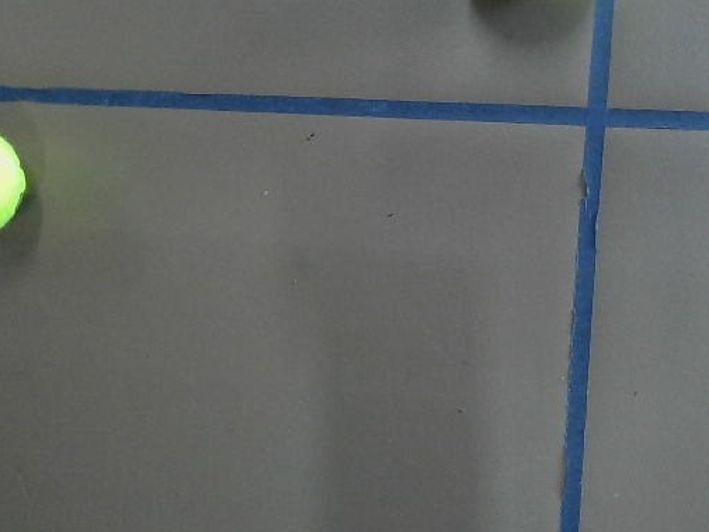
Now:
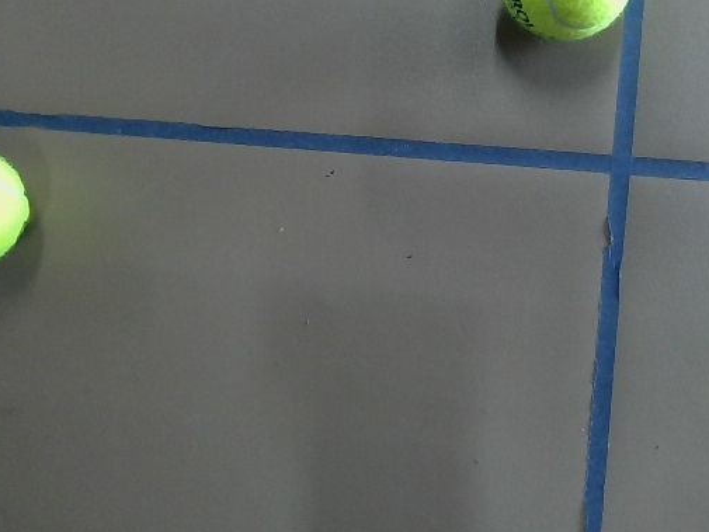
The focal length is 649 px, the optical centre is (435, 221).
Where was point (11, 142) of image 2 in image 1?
[6, 117]
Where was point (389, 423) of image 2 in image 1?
[376, 375]
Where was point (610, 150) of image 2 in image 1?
[585, 103]
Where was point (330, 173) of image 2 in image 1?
[311, 135]
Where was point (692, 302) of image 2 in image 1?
[669, 251]
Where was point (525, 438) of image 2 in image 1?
[507, 387]
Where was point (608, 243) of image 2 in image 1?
[584, 196]
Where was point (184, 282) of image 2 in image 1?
[176, 247]
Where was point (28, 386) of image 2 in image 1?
[36, 349]
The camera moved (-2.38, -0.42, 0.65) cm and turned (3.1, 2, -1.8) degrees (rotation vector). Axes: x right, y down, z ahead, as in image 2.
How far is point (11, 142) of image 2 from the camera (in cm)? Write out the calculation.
Match in image 1: (6, 117)
Lens distortion: small
Without the rotation = (6, 117) rotated by (-3.1, -2, 1.8) degrees = (-21, 137)
Parallax in x = -21 − 11 = -32 px
Pixels from centre = -21 − 435 = -456 px
Depth = (focal length × move right − pixels from centre × move ahead) / parallax = (649 × (-2.38) − (-456) × 0.65) / (-32) = (-1544.62 − (-296.4)) / (-32) = -1248.22 / (-32) = 39.0 cm
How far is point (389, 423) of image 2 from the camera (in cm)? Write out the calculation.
Match in image 1: (376, 375)
Lens distortion: small
Without the rotation = (376, 375) rotated by (-3.1, -2, 1.8) degrees = (347, 411)
Parallax in x = 347 − 389 = -42 px
Pixels from centre = 347 − 435 = -88 px
Depth = (focal length × move right − pixels from centre × move ahead) / parallax = (649 × (-2.38) − (-88) × 0.65) / (-42) = (-1544.62 − (-57.2)) / (-42) = -1487.42 / (-42) = 35.4 cm
